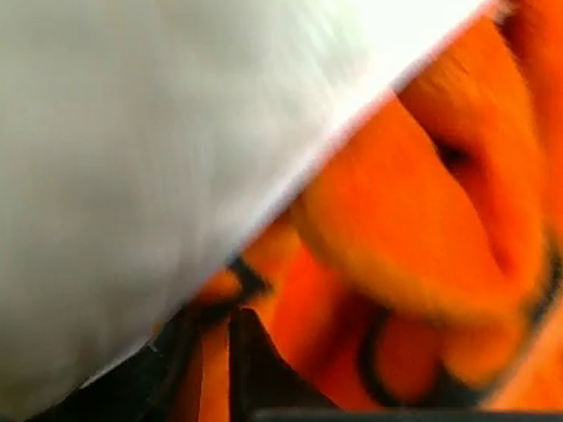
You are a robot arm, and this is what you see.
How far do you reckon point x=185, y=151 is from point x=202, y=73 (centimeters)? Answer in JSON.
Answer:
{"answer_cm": 1.6}
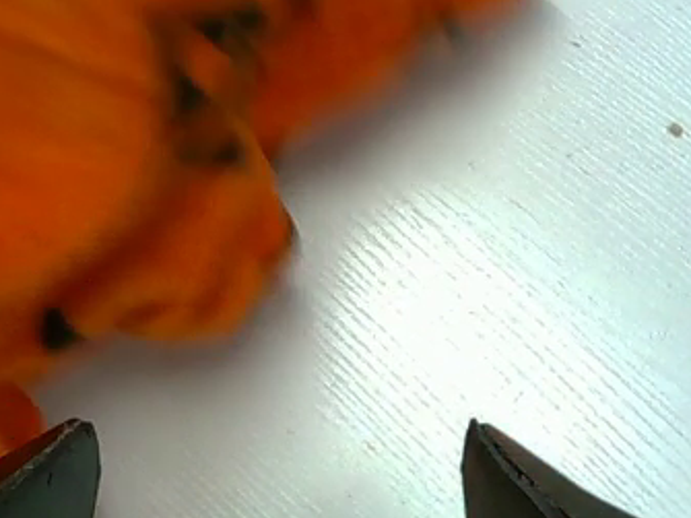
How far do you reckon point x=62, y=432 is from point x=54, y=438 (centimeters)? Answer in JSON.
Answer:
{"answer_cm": 0.5}
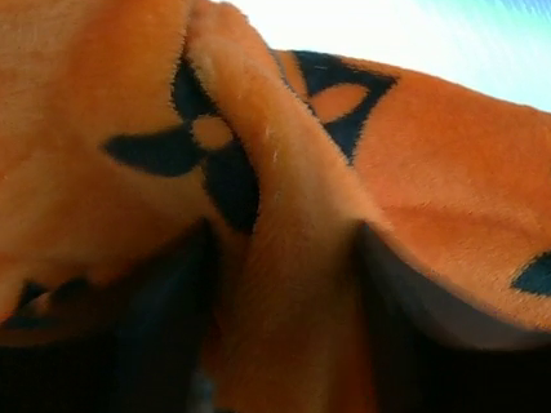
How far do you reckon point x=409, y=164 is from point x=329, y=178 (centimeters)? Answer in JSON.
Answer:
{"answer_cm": 3.2}
